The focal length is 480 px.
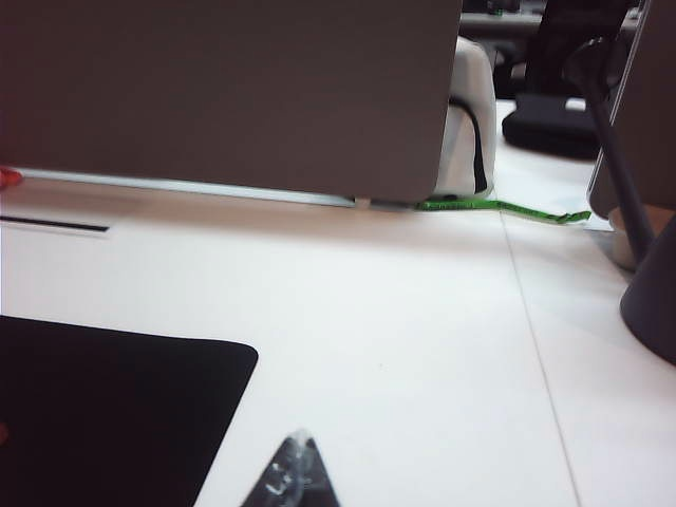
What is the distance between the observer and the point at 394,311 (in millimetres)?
500

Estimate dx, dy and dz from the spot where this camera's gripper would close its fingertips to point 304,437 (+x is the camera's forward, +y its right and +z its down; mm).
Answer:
(268, -21, 103)

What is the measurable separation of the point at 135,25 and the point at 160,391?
1.537ft

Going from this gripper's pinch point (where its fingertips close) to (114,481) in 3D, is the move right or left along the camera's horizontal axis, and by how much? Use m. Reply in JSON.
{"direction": "left", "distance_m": 0.146}

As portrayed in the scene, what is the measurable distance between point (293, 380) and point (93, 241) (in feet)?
1.160

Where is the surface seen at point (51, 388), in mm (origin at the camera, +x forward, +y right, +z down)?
(393, -239, 111)

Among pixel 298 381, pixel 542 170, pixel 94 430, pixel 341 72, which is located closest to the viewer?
pixel 94 430

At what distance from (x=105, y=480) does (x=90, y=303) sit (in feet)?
0.732

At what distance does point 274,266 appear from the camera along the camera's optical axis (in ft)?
1.861

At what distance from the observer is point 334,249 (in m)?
0.602

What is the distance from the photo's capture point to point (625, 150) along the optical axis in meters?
0.601

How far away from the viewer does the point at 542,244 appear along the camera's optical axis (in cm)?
63.1

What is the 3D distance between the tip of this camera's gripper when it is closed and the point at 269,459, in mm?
277

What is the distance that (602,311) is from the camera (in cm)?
51.2

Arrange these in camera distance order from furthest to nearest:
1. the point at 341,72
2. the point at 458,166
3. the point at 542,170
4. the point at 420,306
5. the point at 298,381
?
the point at 542,170, the point at 458,166, the point at 341,72, the point at 420,306, the point at 298,381

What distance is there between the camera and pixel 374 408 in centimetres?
39.0

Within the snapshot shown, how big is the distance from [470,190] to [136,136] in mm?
493

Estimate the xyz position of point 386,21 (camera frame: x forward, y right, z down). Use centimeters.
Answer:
(56.2, 4.9, -26.8)

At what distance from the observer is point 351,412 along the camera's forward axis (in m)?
0.386

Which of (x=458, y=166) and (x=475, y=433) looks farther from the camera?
(x=458, y=166)

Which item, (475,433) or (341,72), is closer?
(475,433)

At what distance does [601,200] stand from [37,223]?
744 millimetres

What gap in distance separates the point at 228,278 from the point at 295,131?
0.231m

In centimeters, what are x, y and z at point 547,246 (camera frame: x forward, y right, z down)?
(62.6, 26.4, -0.7)

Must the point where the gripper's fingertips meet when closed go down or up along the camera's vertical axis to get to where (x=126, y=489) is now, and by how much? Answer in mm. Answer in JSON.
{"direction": "down", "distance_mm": 120}

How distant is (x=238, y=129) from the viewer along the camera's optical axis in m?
0.663

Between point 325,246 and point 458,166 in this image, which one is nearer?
point 325,246
